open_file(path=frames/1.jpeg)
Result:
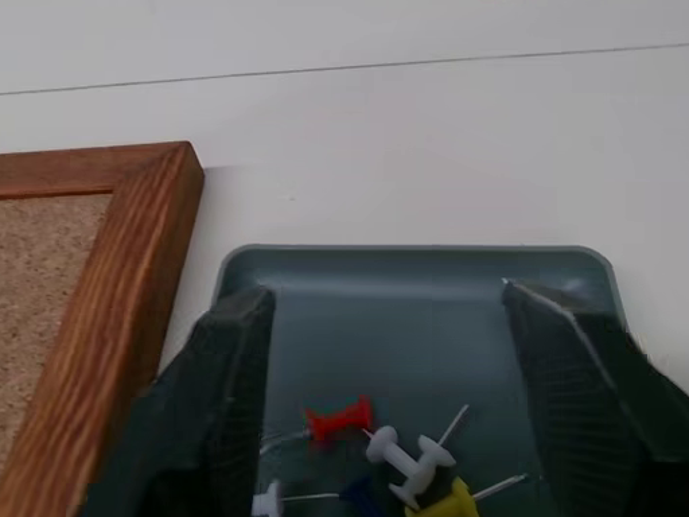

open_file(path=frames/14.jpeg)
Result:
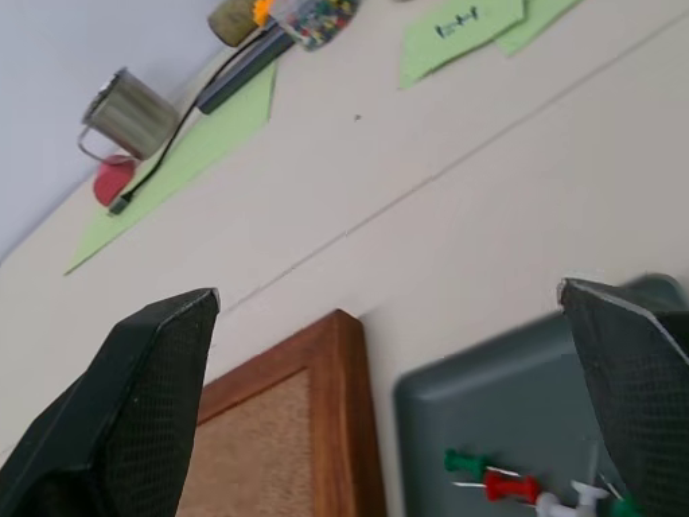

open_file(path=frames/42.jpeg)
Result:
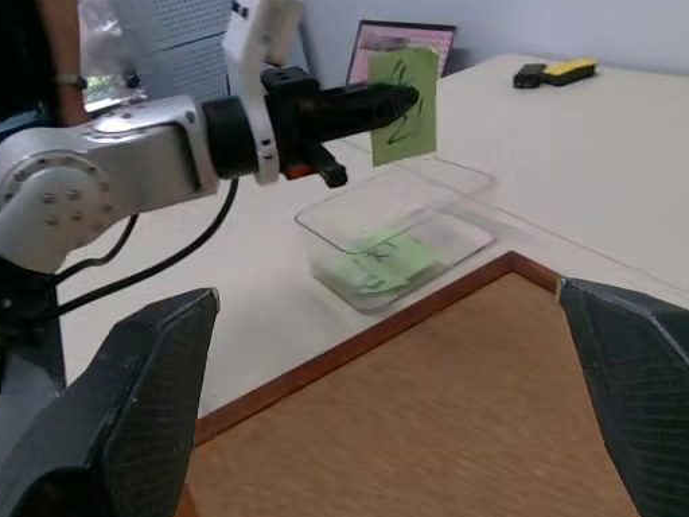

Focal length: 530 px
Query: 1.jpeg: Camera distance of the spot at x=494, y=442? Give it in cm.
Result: approximately 10.9 centimetres
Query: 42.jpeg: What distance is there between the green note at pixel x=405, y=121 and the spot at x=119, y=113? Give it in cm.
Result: approximately 16.7 centimetres
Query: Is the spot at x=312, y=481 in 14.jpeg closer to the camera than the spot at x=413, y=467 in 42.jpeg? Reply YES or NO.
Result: YES
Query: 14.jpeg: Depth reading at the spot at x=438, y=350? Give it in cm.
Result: approximately 19.1 centimetres
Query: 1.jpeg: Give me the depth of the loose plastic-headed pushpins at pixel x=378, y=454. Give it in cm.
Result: approximately 11.2 centimetres
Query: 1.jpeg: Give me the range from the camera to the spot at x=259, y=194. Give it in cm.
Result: approximately 16.5 centimetres
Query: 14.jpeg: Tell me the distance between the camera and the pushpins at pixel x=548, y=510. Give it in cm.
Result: approximately 13.6 centimetres
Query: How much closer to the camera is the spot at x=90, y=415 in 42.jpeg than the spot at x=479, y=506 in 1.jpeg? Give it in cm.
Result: 4.3 centimetres
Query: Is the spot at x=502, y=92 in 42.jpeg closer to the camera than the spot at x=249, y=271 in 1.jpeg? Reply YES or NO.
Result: NO
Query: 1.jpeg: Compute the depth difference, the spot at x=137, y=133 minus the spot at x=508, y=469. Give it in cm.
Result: approximately 8.3 centimetres
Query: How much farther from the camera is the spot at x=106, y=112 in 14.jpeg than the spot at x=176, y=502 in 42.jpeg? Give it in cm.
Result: 46.5 centimetres
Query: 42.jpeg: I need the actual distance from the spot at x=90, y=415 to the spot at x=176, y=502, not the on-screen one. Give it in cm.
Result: approximately 2.5 centimetres
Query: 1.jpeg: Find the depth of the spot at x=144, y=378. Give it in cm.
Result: approximately 12.2 centimetres
